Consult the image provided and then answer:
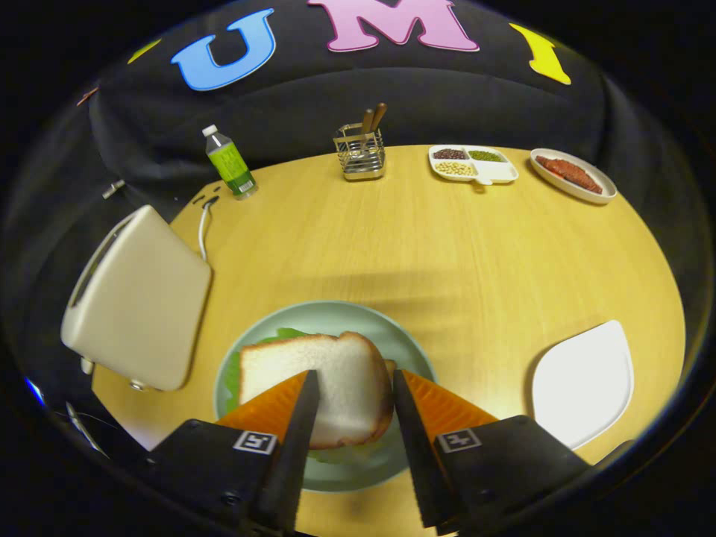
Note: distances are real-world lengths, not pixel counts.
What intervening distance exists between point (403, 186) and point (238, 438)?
16.35 inches

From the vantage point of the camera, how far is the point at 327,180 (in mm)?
459

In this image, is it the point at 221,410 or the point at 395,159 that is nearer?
the point at 221,410

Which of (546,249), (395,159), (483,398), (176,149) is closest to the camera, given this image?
(483,398)

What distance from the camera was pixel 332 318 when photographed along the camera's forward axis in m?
0.220

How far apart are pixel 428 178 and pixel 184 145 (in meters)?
0.746

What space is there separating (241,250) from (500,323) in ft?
1.216

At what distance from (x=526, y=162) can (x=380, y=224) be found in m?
0.388

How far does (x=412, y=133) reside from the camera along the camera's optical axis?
505 mm

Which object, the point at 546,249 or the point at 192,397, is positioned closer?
the point at 192,397

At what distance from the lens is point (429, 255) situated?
0.269 metres

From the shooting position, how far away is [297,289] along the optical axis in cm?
27.6

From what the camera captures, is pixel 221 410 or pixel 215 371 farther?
pixel 215 371

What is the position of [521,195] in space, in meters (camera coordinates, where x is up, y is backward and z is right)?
(0.138, -0.311, 0.261)

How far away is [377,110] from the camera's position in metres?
0.277

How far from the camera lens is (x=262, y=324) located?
0.213m

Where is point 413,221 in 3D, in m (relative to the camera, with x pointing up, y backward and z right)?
(0.072, -0.315, 0.074)

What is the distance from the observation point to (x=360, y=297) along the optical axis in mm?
250

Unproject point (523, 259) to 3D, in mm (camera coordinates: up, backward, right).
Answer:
(14, -234, 190)

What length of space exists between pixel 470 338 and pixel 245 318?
0.243 m

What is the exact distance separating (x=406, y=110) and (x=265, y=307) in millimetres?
560

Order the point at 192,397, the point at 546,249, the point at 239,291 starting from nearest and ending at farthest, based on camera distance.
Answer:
the point at 192,397, the point at 546,249, the point at 239,291

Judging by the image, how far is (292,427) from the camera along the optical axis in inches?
3.07
